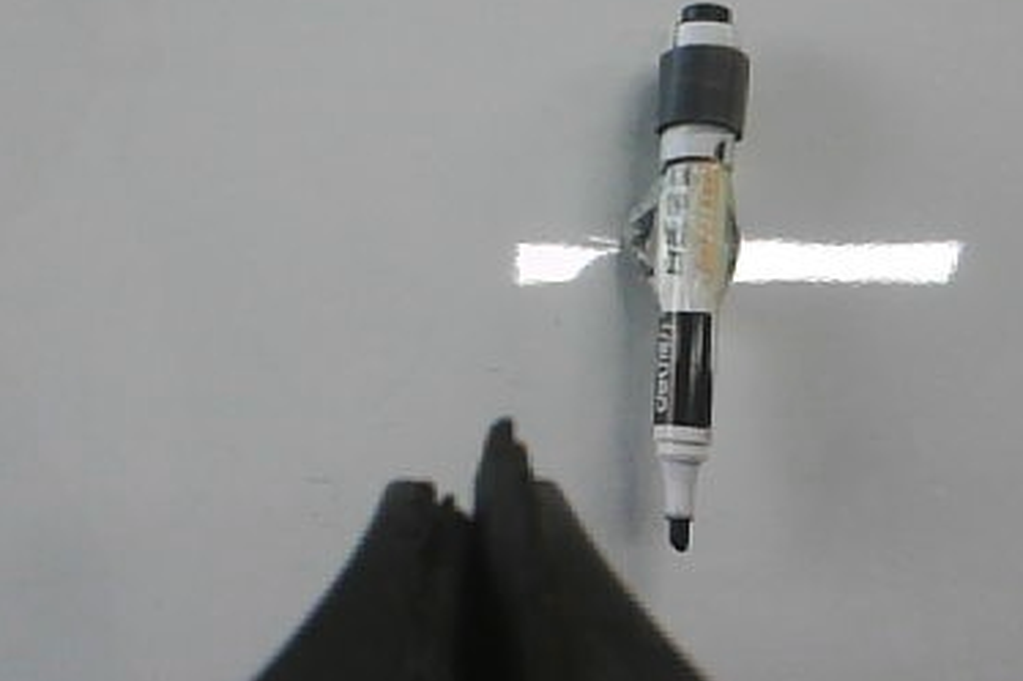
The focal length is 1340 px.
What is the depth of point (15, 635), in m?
0.347
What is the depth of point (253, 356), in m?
0.356
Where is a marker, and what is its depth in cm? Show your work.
Position in the image: (685, 228)
Edges: (667, 520), (699, 4)
Size in pixels = √((699 - 667)² + (520 - 4)²) = 517 px
Real size ≈ 13.3 cm
Depth = focal length · real size / size in pixels = 1340 · 13.3 / 517 = 34.5 cm
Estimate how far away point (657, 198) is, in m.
0.354
